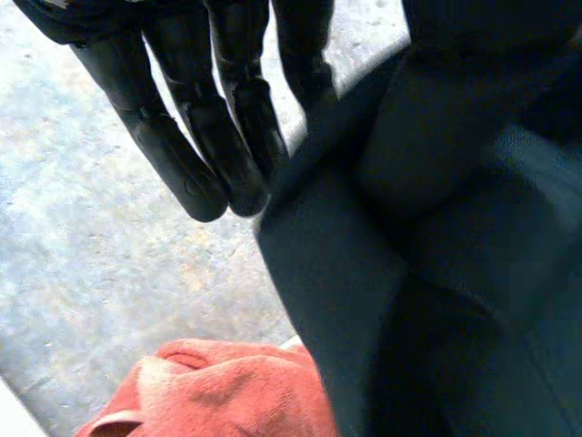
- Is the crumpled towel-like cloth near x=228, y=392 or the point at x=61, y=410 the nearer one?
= crumpled towel-like cloth near x=228, y=392
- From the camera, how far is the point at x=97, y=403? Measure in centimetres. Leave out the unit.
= 48.1
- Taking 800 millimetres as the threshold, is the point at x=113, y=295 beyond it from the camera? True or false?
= false
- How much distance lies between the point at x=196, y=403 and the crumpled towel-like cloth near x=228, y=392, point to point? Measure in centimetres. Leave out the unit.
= 2.6
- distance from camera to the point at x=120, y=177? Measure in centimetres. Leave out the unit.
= 46.4
